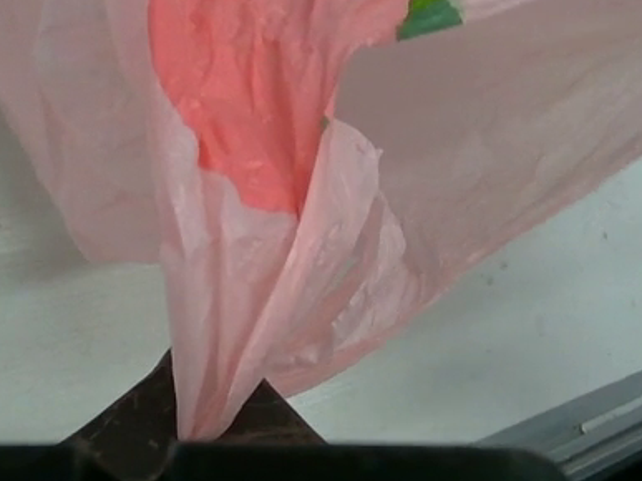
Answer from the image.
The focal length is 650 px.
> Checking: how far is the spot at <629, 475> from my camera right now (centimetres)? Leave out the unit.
49.2
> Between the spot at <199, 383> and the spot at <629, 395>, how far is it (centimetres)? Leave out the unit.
49.1
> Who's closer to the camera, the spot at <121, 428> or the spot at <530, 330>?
spot at <121, 428>
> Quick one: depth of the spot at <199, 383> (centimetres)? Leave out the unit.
10.1
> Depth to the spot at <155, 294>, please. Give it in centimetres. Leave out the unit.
35.7
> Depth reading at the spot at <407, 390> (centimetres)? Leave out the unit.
42.3
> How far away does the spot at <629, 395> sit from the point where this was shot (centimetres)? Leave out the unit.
51.3
